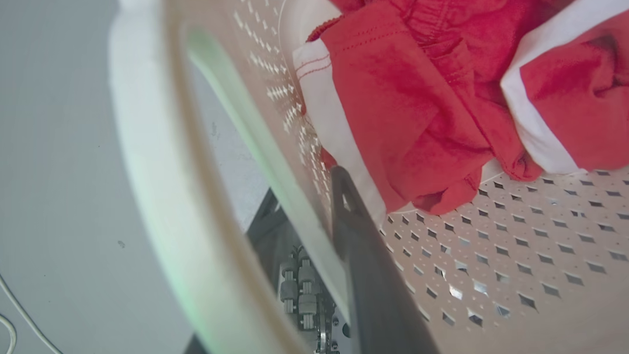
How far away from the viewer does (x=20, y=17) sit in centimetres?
37.8

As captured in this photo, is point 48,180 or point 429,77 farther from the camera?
point 48,180

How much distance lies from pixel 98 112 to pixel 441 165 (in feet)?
1.549

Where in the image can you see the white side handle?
(145, 131)

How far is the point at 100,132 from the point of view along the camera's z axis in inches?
16.72

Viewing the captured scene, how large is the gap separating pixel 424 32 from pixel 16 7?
556 mm

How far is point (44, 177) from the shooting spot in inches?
17.29

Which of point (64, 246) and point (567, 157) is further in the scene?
point (64, 246)

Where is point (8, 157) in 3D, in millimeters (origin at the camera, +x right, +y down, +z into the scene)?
(-476, -29, 430)

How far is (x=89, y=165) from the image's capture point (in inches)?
17.21

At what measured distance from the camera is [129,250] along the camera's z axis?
46.8 centimetres

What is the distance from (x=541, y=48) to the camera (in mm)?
160

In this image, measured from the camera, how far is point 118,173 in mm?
440

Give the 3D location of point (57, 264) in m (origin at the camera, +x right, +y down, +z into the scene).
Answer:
(-0.423, 0.144, 0.473)

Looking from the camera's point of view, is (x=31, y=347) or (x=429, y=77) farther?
(x=31, y=347)

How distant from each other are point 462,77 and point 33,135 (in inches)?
22.77

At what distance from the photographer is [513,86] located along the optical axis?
0.172 metres

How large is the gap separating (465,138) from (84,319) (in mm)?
642
